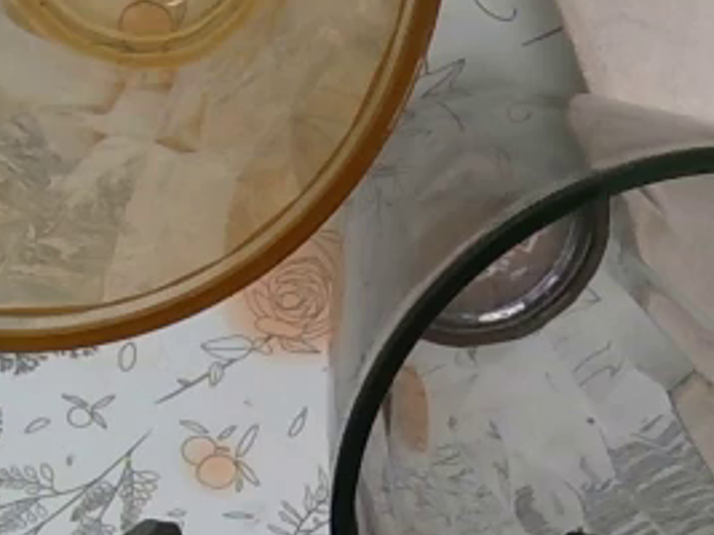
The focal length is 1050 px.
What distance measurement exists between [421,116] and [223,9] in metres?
0.048

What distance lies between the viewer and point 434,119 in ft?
0.775

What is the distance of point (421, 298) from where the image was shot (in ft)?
0.360

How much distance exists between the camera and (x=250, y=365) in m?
0.256

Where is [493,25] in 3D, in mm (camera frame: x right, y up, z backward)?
(30, 52, -238)

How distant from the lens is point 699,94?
0.797ft

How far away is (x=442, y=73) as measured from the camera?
0.240 metres

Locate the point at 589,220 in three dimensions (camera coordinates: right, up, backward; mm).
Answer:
(54, 10, -247)

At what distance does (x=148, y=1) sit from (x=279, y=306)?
0.240 ft

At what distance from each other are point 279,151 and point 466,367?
0.546 ft

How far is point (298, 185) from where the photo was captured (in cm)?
10.5

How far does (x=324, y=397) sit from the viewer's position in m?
0.261

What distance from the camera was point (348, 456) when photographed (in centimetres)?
11.3

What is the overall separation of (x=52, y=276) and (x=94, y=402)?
0.156 metres

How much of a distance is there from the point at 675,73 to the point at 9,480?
0.187 m

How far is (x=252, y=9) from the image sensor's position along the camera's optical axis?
23.0 cm

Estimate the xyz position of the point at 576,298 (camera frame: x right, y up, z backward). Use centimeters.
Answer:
(5.5, -0.8, -26.2)
